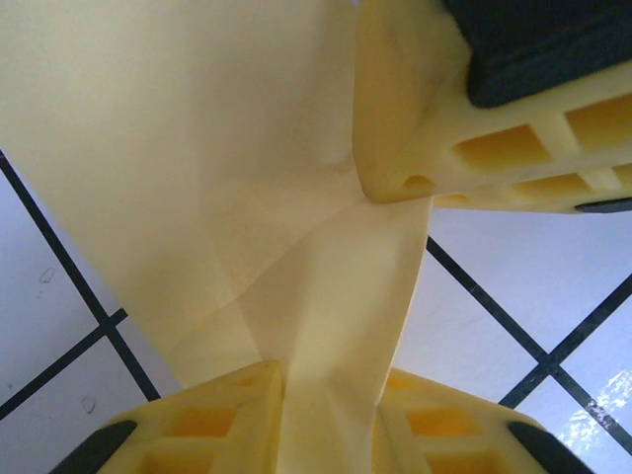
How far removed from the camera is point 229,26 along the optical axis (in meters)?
0.156

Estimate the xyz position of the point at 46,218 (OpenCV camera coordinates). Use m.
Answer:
(-0.101, -0.008, 0.146)

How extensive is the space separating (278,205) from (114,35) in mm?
108

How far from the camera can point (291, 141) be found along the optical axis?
5.46 inches

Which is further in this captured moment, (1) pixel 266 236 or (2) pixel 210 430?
(1) pixel 266 236

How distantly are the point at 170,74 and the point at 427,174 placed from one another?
0.130 metres

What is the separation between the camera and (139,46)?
15.8 cm

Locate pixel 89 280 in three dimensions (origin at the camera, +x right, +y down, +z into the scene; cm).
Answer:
(-8.0, 1.5, 13.7)

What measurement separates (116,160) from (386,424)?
0.132 metres

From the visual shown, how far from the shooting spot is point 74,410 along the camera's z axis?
12.6cm

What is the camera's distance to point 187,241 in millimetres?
133

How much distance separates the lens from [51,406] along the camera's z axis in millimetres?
127

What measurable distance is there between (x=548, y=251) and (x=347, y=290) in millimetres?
66

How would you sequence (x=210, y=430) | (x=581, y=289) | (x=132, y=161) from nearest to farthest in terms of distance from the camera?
(x=210, y=430)
(x=581, y=289)
(x=132, y=161)

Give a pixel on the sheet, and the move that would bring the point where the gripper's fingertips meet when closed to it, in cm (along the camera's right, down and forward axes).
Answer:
(197,149), offset (-4.4, -6.7, 4.8)

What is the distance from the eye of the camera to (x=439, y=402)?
0.231 ft

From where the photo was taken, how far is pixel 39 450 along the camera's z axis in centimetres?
12.3

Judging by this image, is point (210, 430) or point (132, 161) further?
point (132, 161)
